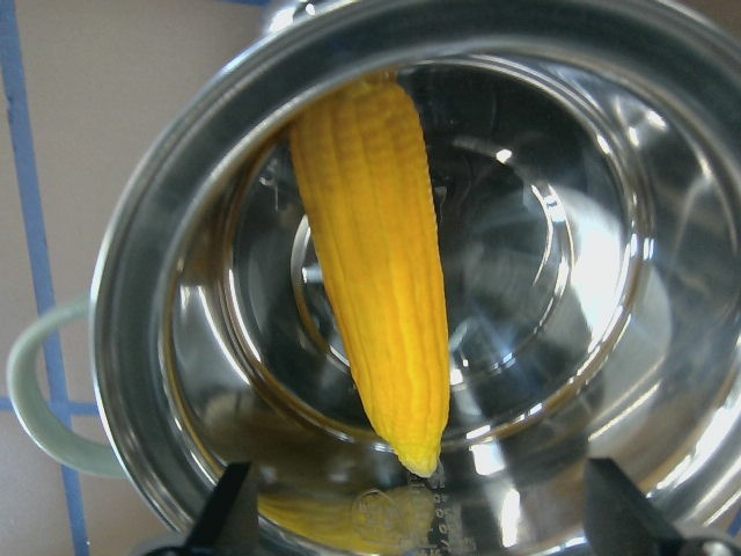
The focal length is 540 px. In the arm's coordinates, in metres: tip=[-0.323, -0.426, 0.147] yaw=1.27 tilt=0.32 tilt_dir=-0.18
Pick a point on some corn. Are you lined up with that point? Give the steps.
Corn: at (359, 155)
Where the gripper would land: (397, 357)
Offset right in the image ≈ -0.014 m
Offset up in the image ≈ 0.082 m
Image right, in the arm's axes = (cos(yaw), sin(yaw)) = (cos(1.27), sin(1.27)) = (0.296, 0.955)
Image up, in the arm's axes = (-sin(yaw), cos(yaw)) = (-0.955, 0.296)
Move = offset right × image right + offset up × image up = -0.014 × (0.296, 0.955) + 0.082 × (-0.955, 0.296) = (-0.082, 0.011) m
Target = tip + move = (-0.323, -0.426) + (-0.082, 0.011) = (-0.405, -0.415) m
Length of the move = √((-0.082)² + 0.011²) = 0.083 m
Lined up (within 0.02 m)? 0.083 ≥ 0.02, so no
